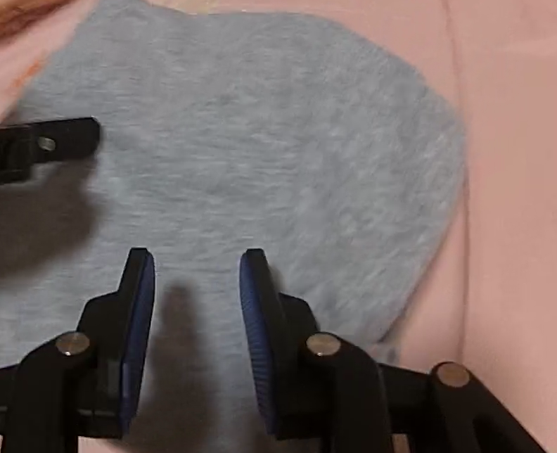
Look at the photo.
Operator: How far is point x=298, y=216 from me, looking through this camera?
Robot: About 15.3 centimetres.
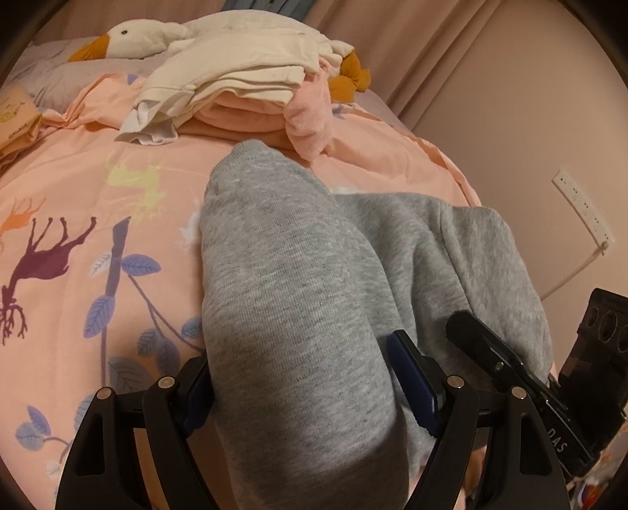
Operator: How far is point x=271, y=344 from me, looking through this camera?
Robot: About 8.2 centimetres.
